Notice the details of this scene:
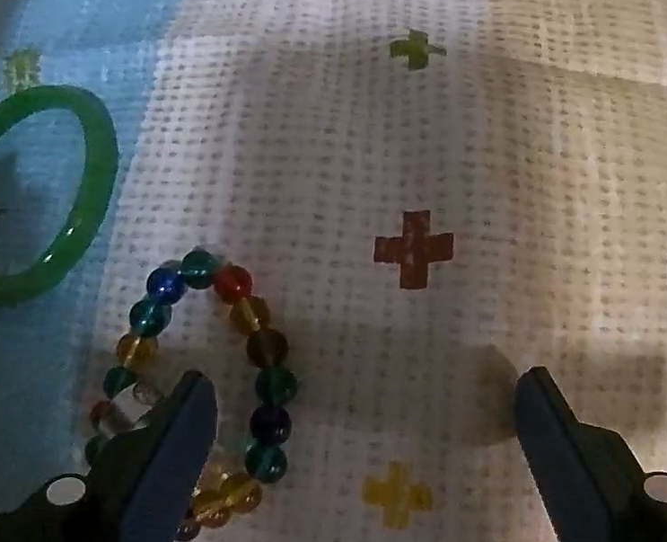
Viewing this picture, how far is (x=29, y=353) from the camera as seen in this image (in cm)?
14.0

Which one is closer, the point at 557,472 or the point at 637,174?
the point at 557,472

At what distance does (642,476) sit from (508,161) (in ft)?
0.296

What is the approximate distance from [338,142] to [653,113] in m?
0.094

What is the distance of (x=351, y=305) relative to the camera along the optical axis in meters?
0.132

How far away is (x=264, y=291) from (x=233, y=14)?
0.093m

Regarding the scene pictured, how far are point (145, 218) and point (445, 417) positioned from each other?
93 mm

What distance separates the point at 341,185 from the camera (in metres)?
0.141

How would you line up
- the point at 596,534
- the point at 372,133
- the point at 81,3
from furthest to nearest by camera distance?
the point at 81,3, the point at 372,133, the point at 596,534

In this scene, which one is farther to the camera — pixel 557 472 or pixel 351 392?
pixel 351 392

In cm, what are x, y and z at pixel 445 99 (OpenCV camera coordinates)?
(3.0, -4.7, 14.4)

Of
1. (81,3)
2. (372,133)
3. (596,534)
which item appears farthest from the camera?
(81,3)

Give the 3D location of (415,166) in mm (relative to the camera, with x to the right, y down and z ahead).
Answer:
(21, -27, 140)

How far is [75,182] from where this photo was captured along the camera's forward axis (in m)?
0.153

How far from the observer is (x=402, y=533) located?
0.115m

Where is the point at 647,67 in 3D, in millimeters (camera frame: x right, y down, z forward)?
(97, -63, 143)

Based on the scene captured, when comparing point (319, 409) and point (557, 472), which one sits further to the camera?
point (319, 409)

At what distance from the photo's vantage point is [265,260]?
0.138m

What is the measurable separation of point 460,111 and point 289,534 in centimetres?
11.6

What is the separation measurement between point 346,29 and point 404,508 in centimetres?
13.2

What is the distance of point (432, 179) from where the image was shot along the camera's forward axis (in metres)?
0.138

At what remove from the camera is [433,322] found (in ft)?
0.420

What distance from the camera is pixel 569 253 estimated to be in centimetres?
12.9
